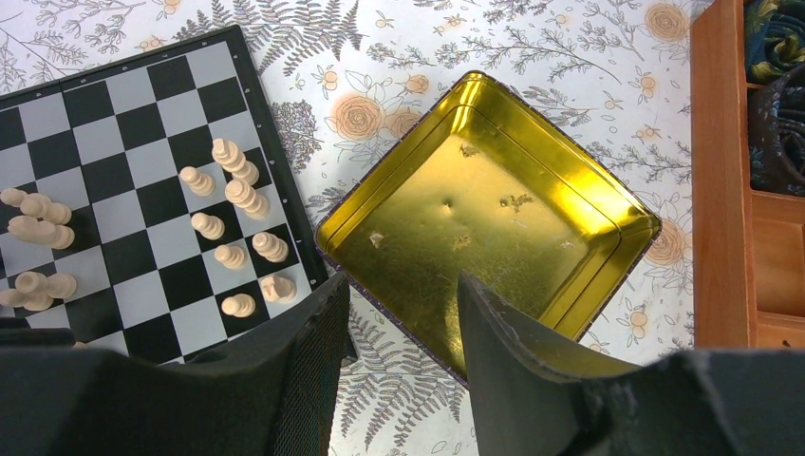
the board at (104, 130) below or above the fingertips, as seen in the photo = above
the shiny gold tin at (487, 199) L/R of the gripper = right
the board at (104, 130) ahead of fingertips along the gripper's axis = 0.173 meters
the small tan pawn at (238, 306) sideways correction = left: 0.107 meters
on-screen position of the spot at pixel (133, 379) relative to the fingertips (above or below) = below
